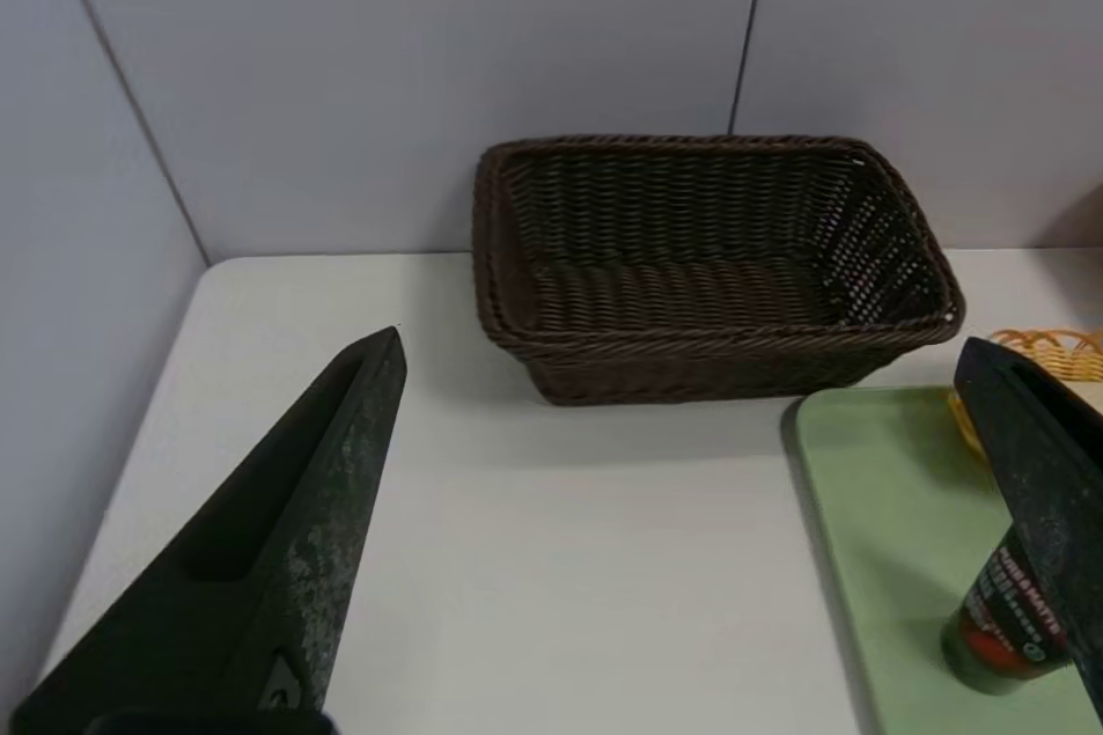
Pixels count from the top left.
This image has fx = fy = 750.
From the camera's view, to reach the green tray seen at column 913, row 514, which way must the dark basket seen at column 707, row 269 travel horizontally?

Right

Quick check: is the dark basket seen at column 707, row 269 narrow enough for fingers that open to 8 centimeters? Yes or no?

No

The green tray seen at column 913, row 514 stays where it is. Does the dark basket seen at column 707, row 269 need to move up or down in the image to get there?

Down

